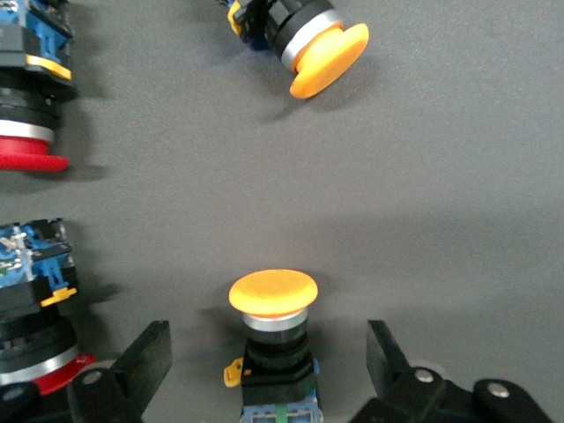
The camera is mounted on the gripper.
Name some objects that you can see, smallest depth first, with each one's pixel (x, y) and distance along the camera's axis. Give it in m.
yellow push button: [330, 55]; 0.127 m
yellow push button: [266, 293]; 0.149 m

